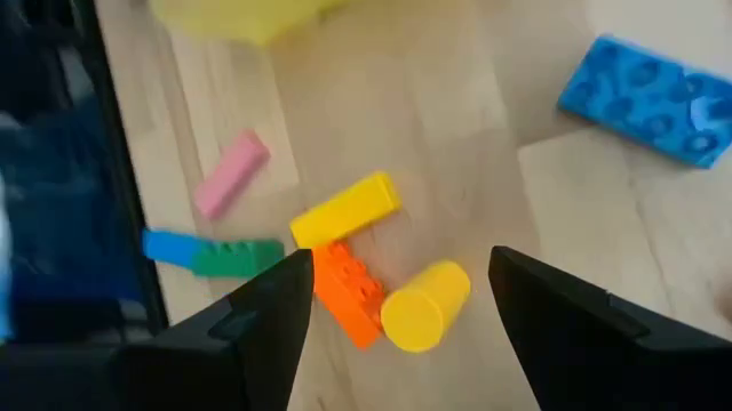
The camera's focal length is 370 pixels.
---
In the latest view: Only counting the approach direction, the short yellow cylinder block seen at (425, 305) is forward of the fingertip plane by 3.7 cm.
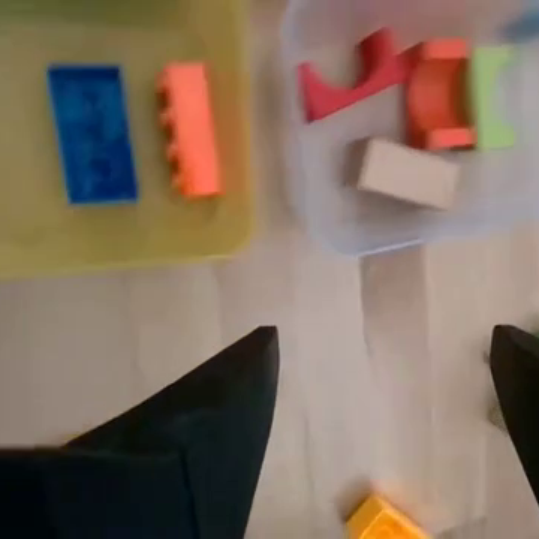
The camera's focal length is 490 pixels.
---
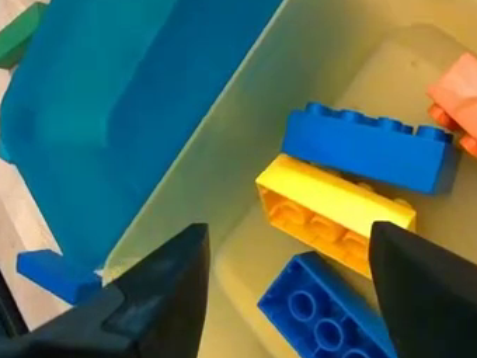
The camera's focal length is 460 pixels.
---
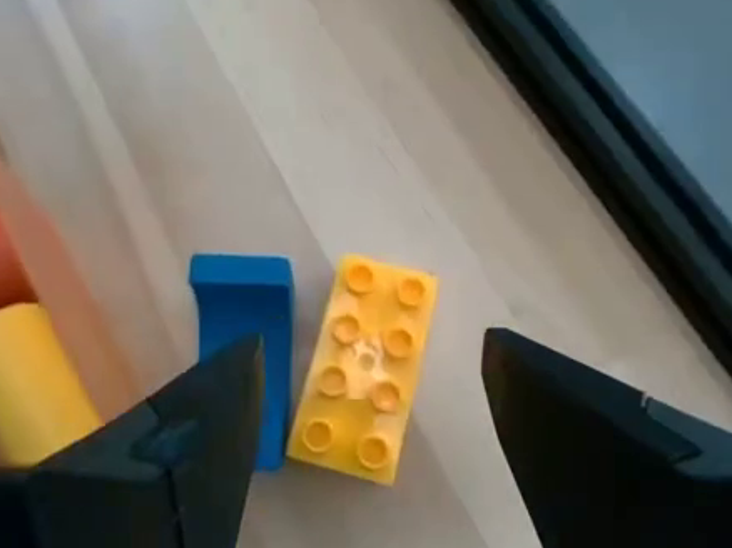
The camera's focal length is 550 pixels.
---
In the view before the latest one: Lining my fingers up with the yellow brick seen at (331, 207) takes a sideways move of 2.0 cm right.
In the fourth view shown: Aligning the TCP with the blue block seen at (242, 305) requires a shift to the left.
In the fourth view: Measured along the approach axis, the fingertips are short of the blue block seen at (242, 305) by 5.4 cm.
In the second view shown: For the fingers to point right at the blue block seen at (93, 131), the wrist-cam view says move up.
